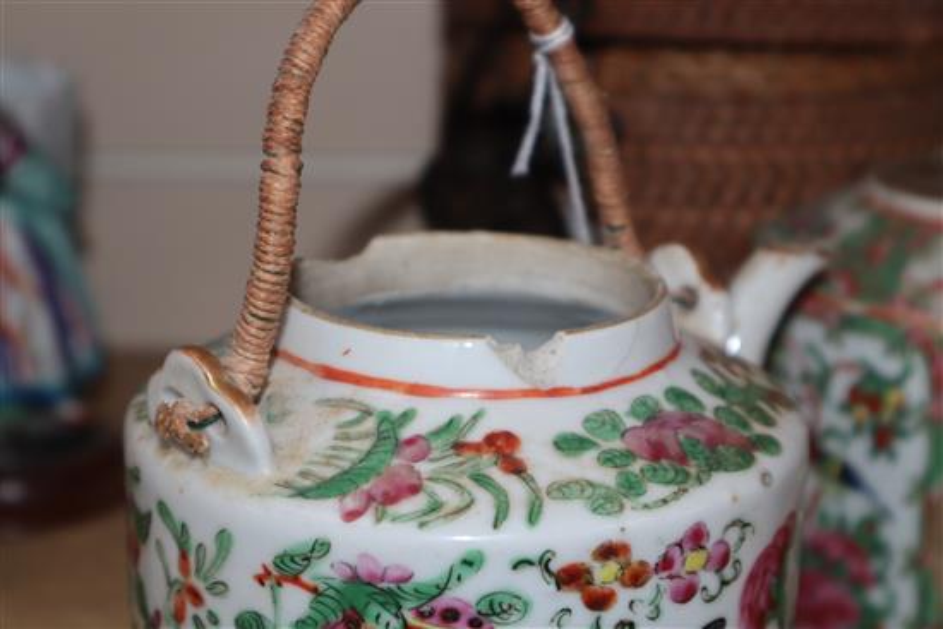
Determine the distance from the teapot rim at pixel column 491, row 240 to the white string tie at pixel column 559, row 125. -> Estimated: 2.5 cm.
The length of the teapot rim at pixel column 491, row 240 is what? -> It's about 6.4 cm long.
Say the depth of the teapot rim at pixel column 491, row 240. -> 37.5 cm.
